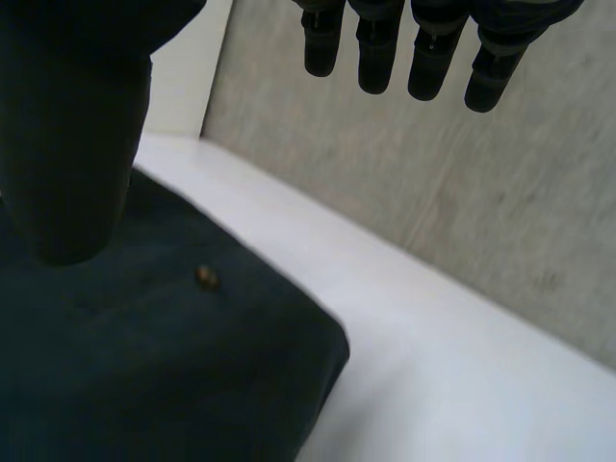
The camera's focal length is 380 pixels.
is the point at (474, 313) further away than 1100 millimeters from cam No.
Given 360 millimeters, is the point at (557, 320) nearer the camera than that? No.
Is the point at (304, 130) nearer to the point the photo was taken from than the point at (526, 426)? No.
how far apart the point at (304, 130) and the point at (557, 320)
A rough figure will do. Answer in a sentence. It comes to 537 millimeters.
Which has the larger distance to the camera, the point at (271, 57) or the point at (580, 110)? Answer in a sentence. The point at (271, 57) is further.
